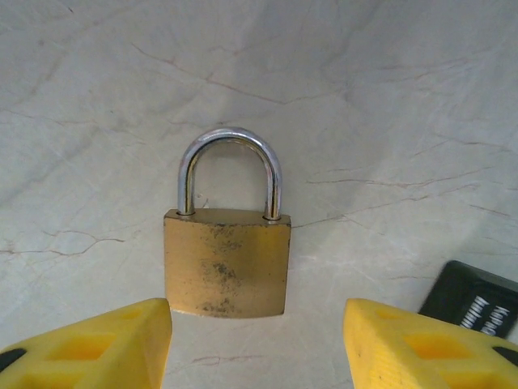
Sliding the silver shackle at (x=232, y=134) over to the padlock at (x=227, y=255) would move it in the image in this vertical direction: down.
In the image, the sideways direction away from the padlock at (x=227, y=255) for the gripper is right.
